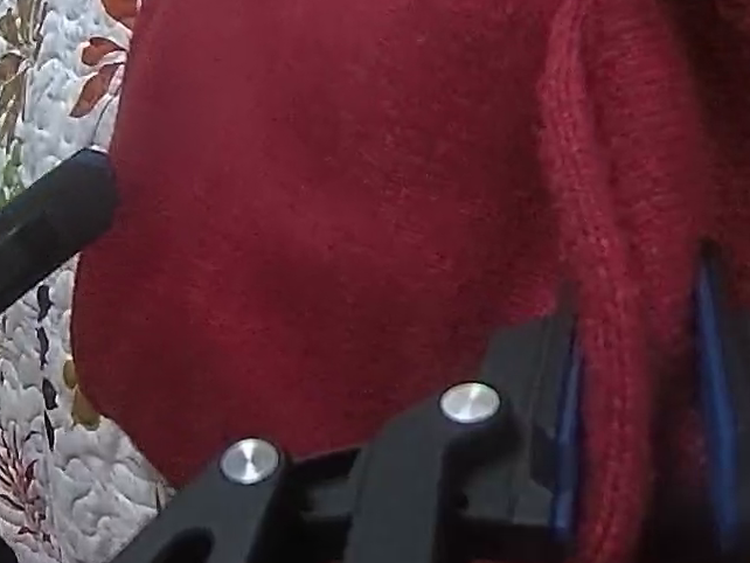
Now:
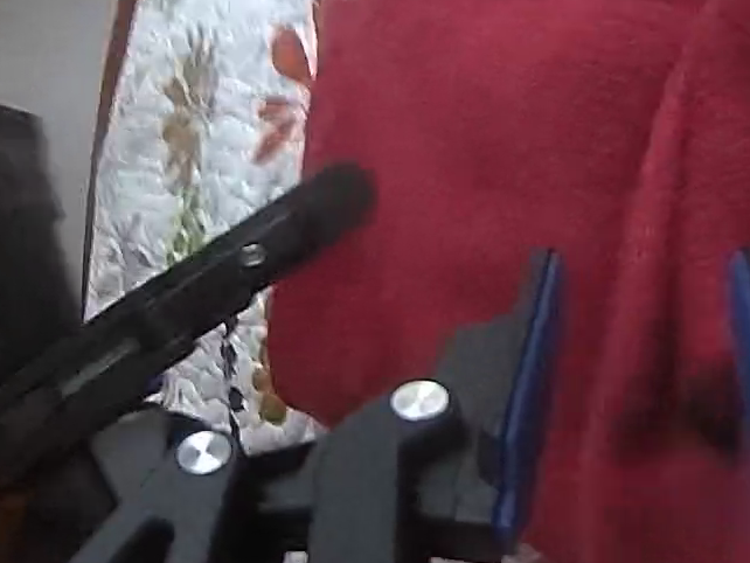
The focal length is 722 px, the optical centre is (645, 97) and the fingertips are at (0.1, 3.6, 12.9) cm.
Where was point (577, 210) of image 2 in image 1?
[437, 197]
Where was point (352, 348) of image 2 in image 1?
[160, 356]
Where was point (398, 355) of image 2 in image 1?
[215, 367]
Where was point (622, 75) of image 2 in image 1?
[495, 28]
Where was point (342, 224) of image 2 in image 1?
[86, 233]
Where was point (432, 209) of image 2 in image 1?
[261, 186]
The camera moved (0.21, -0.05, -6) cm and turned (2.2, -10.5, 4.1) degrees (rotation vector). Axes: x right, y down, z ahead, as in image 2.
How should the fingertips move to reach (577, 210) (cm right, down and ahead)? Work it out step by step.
Match in image 1: (437, 197)
Lens distortion: too large to triangulate
Depth by eye ≈ 24.7 cm
Right of the camera = (x - centre x) · depth / focal length = (577 - 645) · 24.7 / 722 = -2.3 cm
Down from the camera = (y - centre y) · depth / focal length = (210 - 97) · 24.7 / 722 = 3.9 cm
Offset = (right, down, depth) - fingertips = (-2.3, 3.9, 24.7) - (0.1, 3.6, 12.9) = (-2.4, 0.3, 11.8) cm
Between the fingers? no
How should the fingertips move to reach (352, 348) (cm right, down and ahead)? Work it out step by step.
Match in image 1: (160, 356)
Lens distortion: too large to triangulate
Depth by eye ≈ 28.2 cm
Right of the camera ≈ -12.8 cm
Down from the camera ≈ 10.9 cm
Offset = (right, down, depth) - fingertips = (-12.8, 10.9, 28.2) - (0.1, 3.6, 12.9) = (-12.9, 7.3, 15.3) cm
Between the fingers? no
